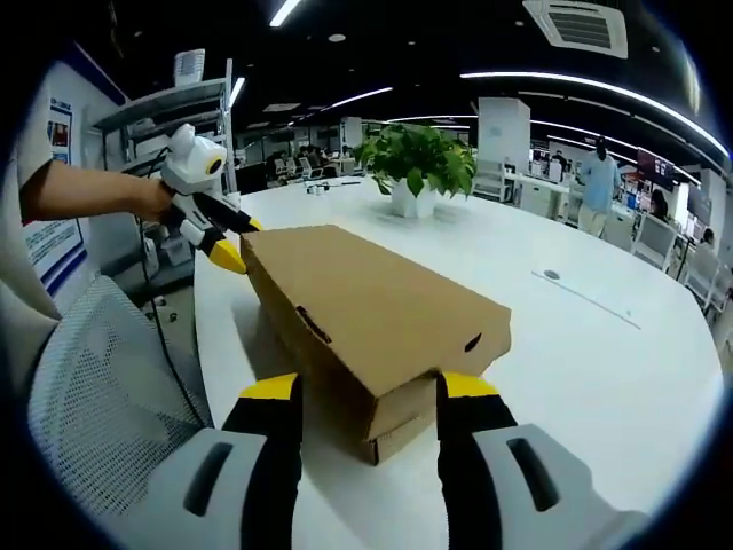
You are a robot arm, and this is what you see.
I'm trying to figure out if point x=329, y=141 or point x=528, y=149 is closer to the camera. Which?
=> point x=528, y=149
So how far is point x=331, y=119 from point x=312, y=118 in m?
=> 0.56 m
Which is farther out, point x=178, y=329 or point x=399, y=380?
=> point x=178, y=329
What's the spatial distance between point x=409, y=191 and point x=399, y=380 in m?
=> 0.66 m
Compared with point x=331, y=119, is point x=409, y=191 closer to the camera?
=> yes
